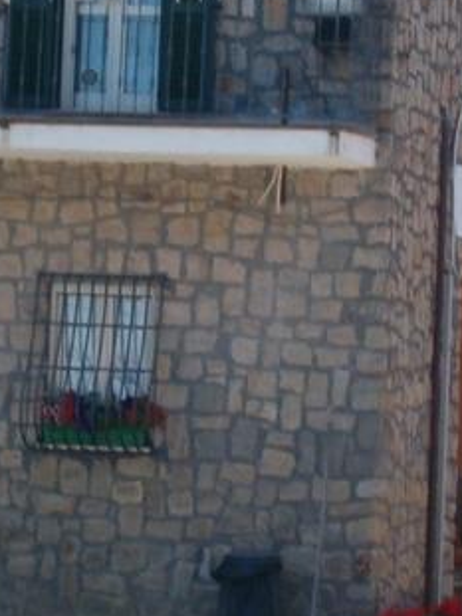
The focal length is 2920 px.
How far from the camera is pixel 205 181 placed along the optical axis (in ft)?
71.3

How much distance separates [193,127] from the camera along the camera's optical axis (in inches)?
820

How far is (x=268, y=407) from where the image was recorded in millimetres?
21519

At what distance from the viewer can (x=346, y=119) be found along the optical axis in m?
21.5

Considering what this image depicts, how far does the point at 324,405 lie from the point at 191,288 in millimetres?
1329

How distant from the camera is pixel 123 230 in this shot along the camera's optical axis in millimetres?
21861

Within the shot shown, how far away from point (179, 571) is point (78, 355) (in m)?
1.79

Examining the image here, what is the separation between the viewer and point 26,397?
21.8m

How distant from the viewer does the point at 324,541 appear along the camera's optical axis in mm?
21415

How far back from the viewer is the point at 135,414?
21.6 metres

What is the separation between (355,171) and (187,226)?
1336 mm

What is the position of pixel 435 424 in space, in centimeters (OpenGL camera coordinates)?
(160, -92, -2297)

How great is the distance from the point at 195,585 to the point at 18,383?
2015 mm

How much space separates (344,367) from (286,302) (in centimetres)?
64

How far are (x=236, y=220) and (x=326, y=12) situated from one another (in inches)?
66.0

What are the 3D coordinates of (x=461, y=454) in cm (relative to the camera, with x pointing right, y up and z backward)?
(211, -135, -2686)

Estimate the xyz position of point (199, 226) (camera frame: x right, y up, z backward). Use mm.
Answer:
(-236, 605, -21742)

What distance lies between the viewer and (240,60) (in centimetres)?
2160
